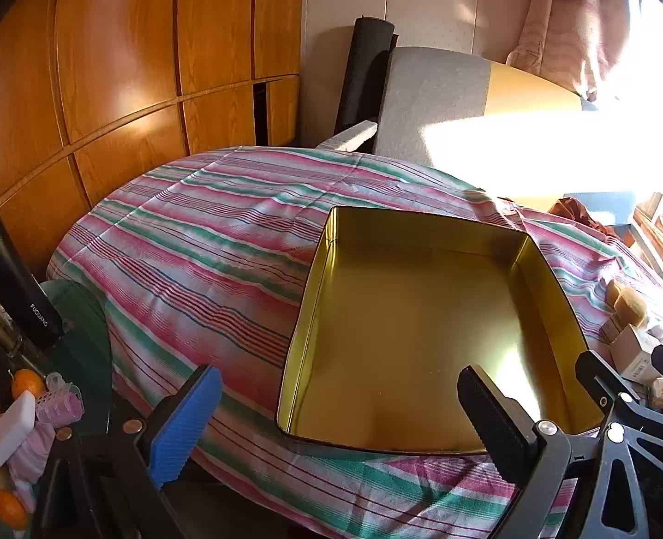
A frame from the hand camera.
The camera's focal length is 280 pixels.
Query: camera to the spot at pixel (x=394, y=259) distance pls
1) 7.1 inches 2) 13.7 inches
Result: 2
Query: depth from camera for the spot at pixel (x=246, y=316)
1) 18.0 inches 2) 11.0 inches
Result: 2
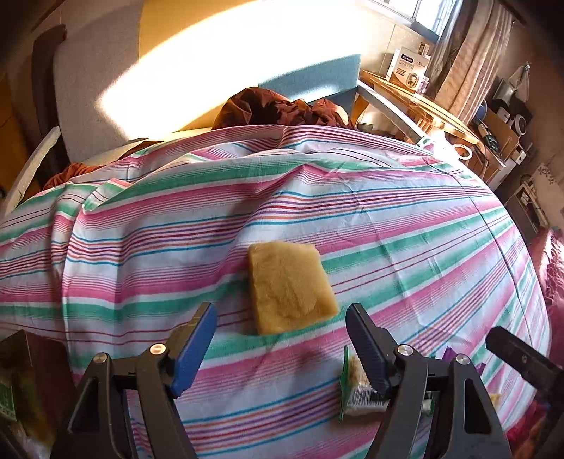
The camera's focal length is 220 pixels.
Query: camera to the spot at pixel (x=258, y=179) distance pls
1) 16.8 inches 2) 34.3 inches 3) 4.0 inches 4) 8.2 inches
Result: 4
Query: depth from camera for the spot at pixel (x=181, y=250)
1) 13.5 inches 2) 7.2 inches 3) 25.2 inches
Result: 2
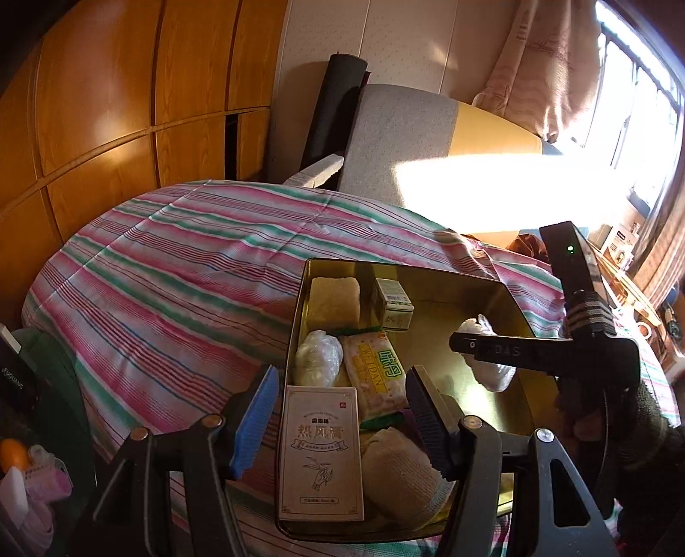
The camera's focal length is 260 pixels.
Query: camera to the spot at pixel (x=240, y=433) distance pls
1) 5.4 inches 2) 10.3 inches 3) 19.7 inches 4) 2.8 inches
Result: 4
Query: depth from camera for the spot at pixel (x=251, y=253)
1) 4.1 inches 2) 14.8 inches 3) 7.7 inches
Result: 2
